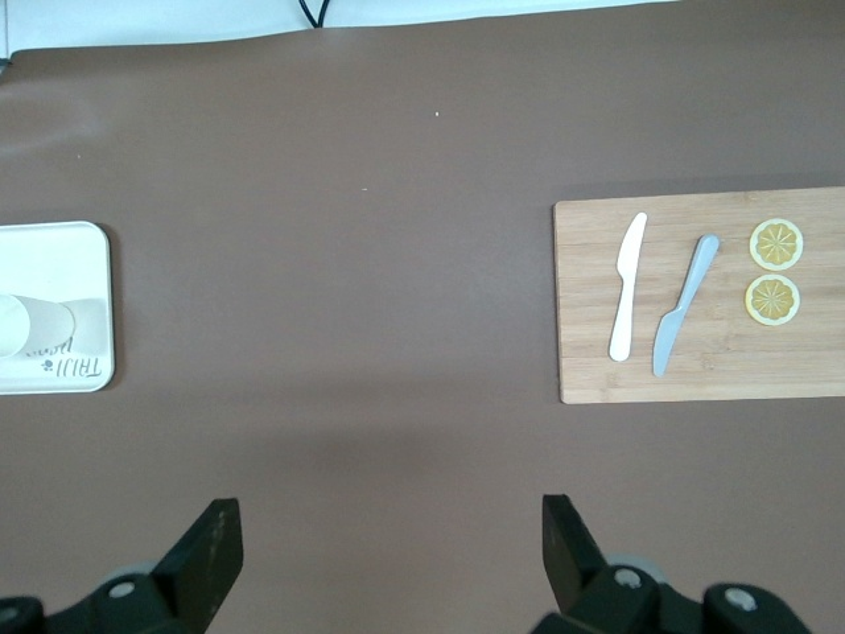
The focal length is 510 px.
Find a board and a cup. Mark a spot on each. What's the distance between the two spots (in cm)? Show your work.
Board: pixel (700, 377), depth ≈ 58.7 cm
Cup: pixel (29, 324), depth ≈ 58.4 cm
Offset in the image plane ≈ 77.7 cm
Depth offset = 58.7 − 58.4 = 0.3 cm
Straight-line distance = √(offset in the image plane² + depth offset²) = √(77.7² + 0.3²) = 77.7 cm
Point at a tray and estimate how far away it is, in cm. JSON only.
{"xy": [93, 252], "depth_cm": 65.8}
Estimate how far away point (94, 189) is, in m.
0.664
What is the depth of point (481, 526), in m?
0.623
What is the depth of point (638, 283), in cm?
59.1
